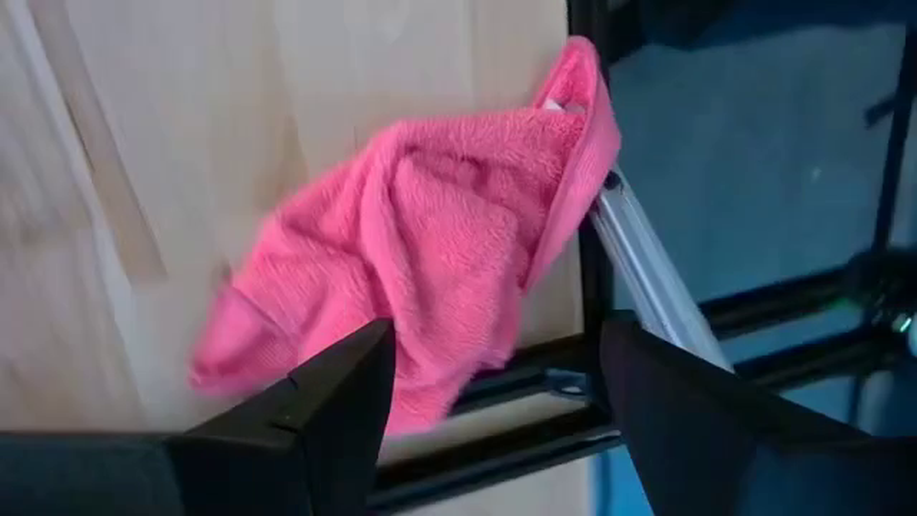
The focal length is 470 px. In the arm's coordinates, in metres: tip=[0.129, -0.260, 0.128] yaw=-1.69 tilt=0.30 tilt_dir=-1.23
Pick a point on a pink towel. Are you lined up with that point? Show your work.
Pink towel: pixel (419, 238)
Where the gripper would land: (419, 252)
Error right in the picture ≈ 0.000 m
Error up in the picture ≈ 0.006 m
Picture right, in the arm's axes = (cos(yaw), sin(yaw)) = (cos(-1.69), sin(-1.69)) = (-0.119, -0.993)
Picture up, in the arm's axes = (-sin(yaw), cos(yaw)) = (0.993, -0.119)
Move = error right · picture right + error up · picture up = 0.000 · (-0.119, -0.993) + 0.006 · (0.993, -0.119) = (0.006, -0.001) m
New position = tip + move = (0.129, -0.260) + (0.006, -0.001) = (0.135, -0.261) m
Distance to move = √(0.006² + (-0.001)²) = 0.006 m
Lined up (within 0.02 m)? 0.006 < 0.02, so yes
